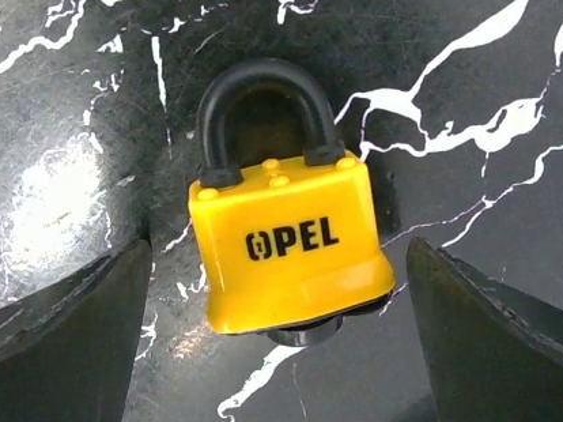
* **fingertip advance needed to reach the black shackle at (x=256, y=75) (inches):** 0.8
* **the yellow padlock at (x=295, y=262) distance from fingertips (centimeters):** 2.4
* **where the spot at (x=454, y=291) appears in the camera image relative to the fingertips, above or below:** below
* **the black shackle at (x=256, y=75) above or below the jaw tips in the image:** above
